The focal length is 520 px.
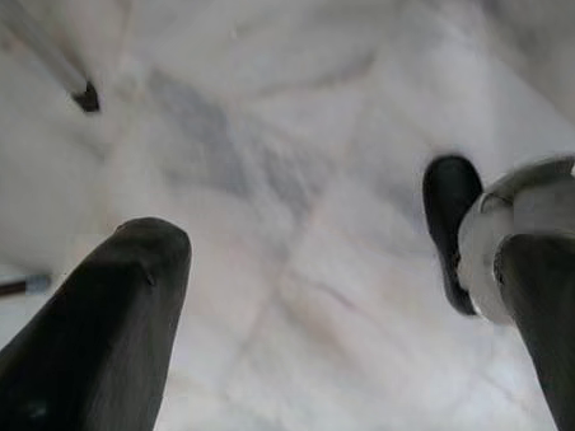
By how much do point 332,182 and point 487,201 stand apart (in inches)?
10.38

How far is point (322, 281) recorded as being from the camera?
61.9 cm

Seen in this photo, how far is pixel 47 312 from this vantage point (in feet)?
0.22

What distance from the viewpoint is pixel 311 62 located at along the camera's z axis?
591 mm

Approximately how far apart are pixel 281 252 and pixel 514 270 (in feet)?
1.75

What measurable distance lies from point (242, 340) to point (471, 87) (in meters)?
0.41

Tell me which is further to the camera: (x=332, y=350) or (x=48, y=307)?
(x=332, y=350)

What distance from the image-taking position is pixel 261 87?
606 millimetres

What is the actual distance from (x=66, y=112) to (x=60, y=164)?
0.07 metres

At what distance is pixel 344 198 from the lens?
0.60m

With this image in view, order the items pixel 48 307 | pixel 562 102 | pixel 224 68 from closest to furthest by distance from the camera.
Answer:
pixel 48 307, pixel 562 102, pixel 224 68

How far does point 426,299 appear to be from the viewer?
59.8cm

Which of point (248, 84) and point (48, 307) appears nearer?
point (48, 307)

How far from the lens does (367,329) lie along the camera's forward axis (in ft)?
2.02

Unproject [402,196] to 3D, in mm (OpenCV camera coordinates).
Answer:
(133, -22, 589)

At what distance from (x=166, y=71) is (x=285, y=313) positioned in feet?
1.08

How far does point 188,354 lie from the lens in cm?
66.4

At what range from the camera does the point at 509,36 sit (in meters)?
0.55

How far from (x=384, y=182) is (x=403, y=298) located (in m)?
0.14

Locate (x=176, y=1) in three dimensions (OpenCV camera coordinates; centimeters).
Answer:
(-13.2, -25.5, 61.4)

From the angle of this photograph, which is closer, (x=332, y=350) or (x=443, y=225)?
(x=443, y=225)

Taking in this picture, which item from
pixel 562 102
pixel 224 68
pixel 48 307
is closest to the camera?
pixel 48 307

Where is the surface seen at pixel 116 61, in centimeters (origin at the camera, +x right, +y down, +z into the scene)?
(-20.9, -18.9, 63.6)
